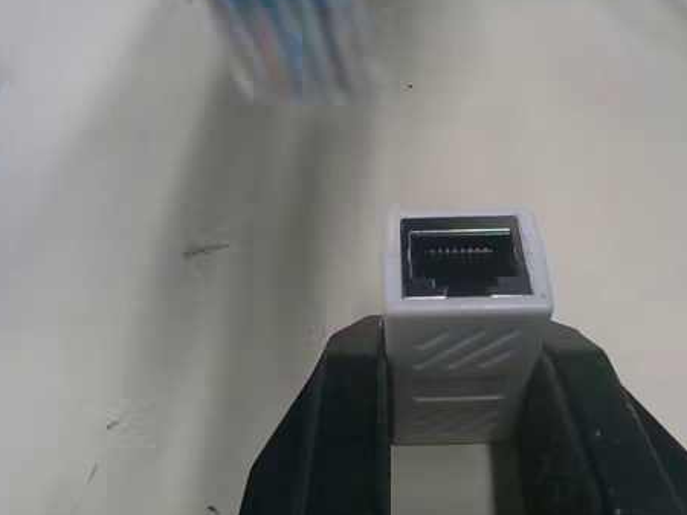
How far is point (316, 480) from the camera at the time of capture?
6.2 cm

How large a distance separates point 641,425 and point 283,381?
60 millimetres

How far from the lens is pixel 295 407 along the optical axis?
0.239ft

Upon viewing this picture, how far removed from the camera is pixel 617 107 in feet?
0.48

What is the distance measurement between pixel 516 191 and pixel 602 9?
8.6cm

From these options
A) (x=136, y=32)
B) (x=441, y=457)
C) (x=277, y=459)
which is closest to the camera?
(x=277, y=459)

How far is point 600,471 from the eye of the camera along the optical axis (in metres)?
0.06

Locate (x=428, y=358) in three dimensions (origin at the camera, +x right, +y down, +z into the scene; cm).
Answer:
(1.1, 1.3, 7.7)

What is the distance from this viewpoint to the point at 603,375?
0.234 ft

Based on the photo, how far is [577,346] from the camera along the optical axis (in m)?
0.08

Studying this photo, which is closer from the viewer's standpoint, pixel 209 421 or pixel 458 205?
pixel 209 421

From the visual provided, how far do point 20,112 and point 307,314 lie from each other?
4.21 inches

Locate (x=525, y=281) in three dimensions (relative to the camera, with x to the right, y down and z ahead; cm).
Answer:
(2.3, 0.3, 7.4)

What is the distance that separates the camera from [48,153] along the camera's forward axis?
155 millimetres

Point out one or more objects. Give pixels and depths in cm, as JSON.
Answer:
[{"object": "white coupler", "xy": [464, 294], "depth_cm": 7.5}]

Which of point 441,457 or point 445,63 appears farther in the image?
point 445,63

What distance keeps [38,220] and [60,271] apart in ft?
0.06

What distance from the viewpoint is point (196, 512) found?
92 mm
